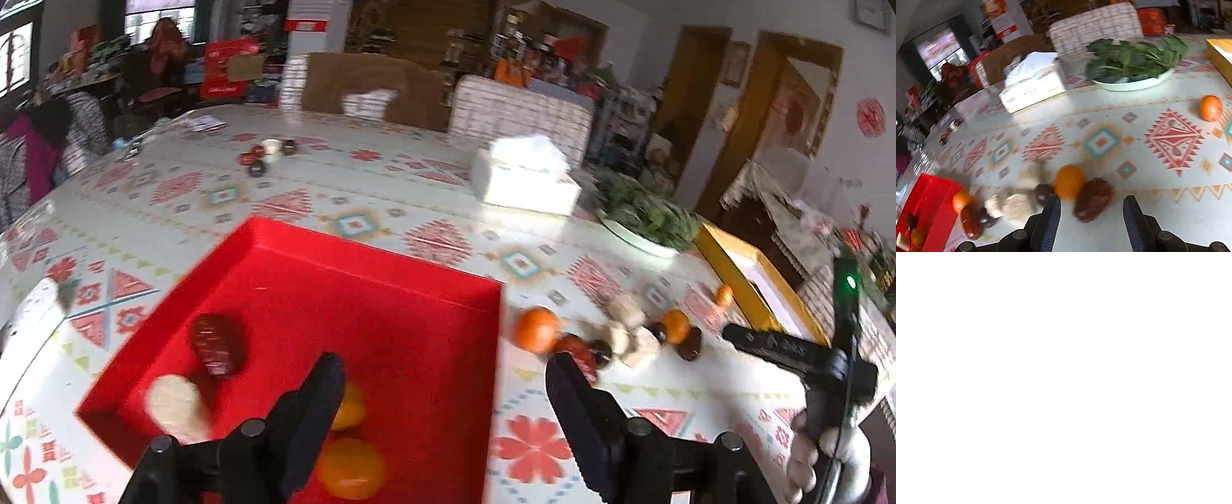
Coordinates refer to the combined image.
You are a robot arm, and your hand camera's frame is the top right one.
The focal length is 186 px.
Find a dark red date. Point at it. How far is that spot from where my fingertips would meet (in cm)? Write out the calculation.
Where the fingertips would meet: at (1092, 202), depth ≈ 12.9 cm
Dark red date: at (1093, 202), depth ≈ 15.9 cm
Forward = object depth - fingertip depth = 15.9 - 12.9 = 3.0 cm
Right of the fingertips ≈ 0.2 cm
Down from the fingertips ≈ 0.9 cm
Total distance = √(forward² + right² + down²) = √(3.0² + 0.2² + 0.9²) = 3.1 cm
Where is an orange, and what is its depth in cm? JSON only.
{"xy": [1069, 181], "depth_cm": 17.2}
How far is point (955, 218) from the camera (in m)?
0.227
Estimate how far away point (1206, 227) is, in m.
0.126
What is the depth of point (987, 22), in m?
4.461
